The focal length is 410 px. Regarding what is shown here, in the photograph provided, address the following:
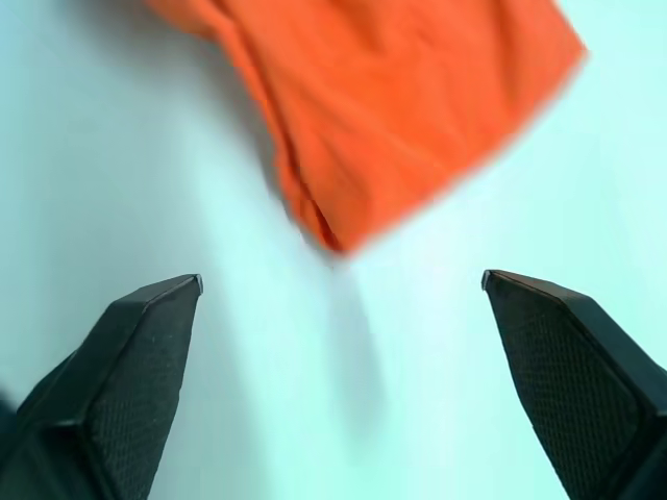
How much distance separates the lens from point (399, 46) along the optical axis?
183mm

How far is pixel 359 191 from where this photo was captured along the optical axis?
157mm

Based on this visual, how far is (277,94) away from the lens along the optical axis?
15.0cm

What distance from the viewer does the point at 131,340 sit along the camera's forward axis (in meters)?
0.066

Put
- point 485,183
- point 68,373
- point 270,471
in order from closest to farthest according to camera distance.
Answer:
point 68,373, point 270,471, point 485,183

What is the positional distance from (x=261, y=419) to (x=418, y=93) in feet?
0.496

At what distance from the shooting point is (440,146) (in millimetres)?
183

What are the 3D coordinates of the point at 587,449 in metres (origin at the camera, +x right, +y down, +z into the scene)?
(0.042, 0.032, 0.065)

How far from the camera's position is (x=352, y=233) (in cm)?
15.8

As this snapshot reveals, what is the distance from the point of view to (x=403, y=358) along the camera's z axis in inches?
6.26

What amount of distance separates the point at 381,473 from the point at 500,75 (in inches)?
7.59

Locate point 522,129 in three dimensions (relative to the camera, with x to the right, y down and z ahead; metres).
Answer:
(0.100, -0.061, 0.206)

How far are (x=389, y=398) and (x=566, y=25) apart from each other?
219mm

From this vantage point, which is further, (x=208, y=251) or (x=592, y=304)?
(x=208, y=251)

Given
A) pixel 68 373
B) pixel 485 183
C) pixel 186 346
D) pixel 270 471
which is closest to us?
pixel 68 373

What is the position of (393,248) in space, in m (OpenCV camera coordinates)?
(0.028, 0.000, 0.168)

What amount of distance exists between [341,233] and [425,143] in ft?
0.196

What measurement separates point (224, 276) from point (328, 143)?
0.210 feet

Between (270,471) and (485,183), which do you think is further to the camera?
(485,183)

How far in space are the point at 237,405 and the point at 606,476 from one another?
113 mm

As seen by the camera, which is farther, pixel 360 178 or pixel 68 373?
pixel 360 178

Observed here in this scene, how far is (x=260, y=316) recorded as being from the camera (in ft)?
0.504

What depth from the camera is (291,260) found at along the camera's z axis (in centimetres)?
15.9
